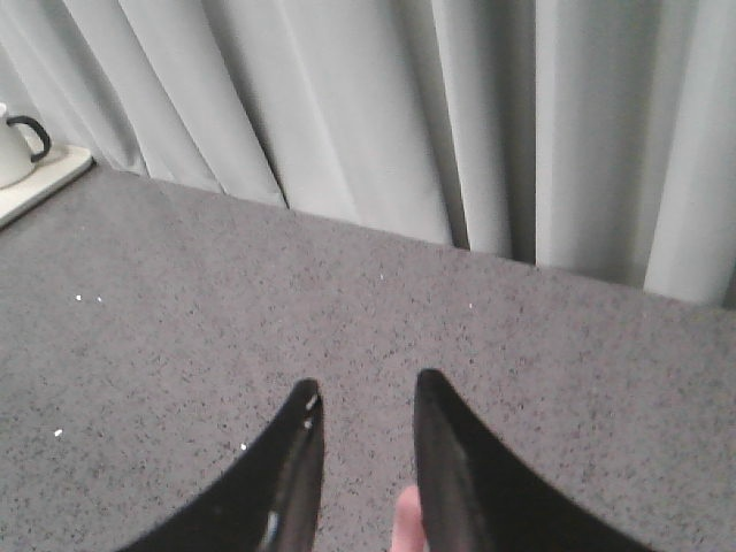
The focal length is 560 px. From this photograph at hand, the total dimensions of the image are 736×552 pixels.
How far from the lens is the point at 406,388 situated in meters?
0.407

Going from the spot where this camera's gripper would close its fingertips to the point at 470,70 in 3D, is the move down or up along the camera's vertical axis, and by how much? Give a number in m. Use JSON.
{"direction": "up", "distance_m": 0.165}

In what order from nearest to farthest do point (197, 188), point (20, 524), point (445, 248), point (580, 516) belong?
1. point (580, 516)
2. point (20, 524)
3. point (445, 248)
4. point (197, 188)

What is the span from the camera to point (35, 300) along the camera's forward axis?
0.579m

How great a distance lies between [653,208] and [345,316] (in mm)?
247

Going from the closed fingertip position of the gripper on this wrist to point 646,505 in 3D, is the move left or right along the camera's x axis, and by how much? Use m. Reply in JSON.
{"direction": "right", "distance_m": 0.154}

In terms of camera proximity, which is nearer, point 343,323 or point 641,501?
point 641,501

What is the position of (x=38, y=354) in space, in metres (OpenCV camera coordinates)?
(-0.292, 0.083, 0.512)

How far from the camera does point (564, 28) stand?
0.348m

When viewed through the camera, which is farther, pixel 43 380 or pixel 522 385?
pixel 43 380

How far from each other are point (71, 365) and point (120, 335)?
4.5cm

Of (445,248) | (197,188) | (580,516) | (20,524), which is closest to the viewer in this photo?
(580,516)

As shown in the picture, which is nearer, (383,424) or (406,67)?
(383,424)

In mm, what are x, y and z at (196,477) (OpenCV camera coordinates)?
(-113, 145, 384)

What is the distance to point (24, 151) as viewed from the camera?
31.80 inches

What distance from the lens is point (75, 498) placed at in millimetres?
390

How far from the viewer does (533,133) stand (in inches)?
17.04

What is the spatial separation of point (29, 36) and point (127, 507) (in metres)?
0.532

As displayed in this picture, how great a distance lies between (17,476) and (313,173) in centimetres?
34.1

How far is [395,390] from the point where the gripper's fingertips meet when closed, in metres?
0.298

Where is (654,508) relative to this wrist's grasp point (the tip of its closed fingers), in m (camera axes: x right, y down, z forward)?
(0.157, 0.104, 0.198)

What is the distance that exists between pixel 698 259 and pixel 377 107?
0.254m

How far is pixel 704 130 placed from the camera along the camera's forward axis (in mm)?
335

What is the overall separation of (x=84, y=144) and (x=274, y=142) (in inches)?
14.91

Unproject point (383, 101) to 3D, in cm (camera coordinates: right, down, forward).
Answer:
(1.5, -12.3, 43.4)

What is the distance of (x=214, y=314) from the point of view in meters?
0.508

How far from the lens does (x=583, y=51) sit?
357 mm
